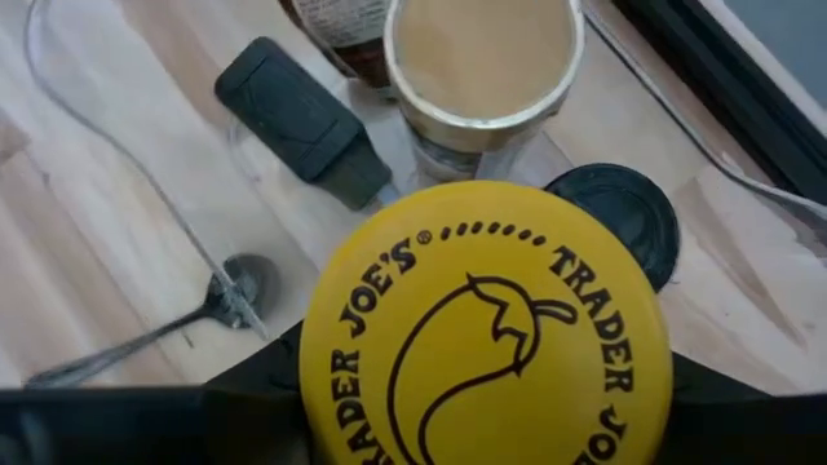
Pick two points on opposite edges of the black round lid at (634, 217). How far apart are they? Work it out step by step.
Actual size ≈ 3.7 cm
Opposite edges: (579, 168), (677, 256)
Size in the image = √((677 - 579)² + (256 - 168)²) = 132 px
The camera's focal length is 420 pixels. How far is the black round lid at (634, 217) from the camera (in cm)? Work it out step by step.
Depth = focal length × actual size / size in the image = 420 × 3.7 / 132 = 11.8 cm
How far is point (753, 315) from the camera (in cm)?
21.9
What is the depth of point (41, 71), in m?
0.26
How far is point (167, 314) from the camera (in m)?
0.24
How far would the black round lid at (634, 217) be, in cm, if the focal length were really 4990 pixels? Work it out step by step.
Depth = focal length × actual size / size in the image = 4990 × 3.7 / 132 = 139.9 cm
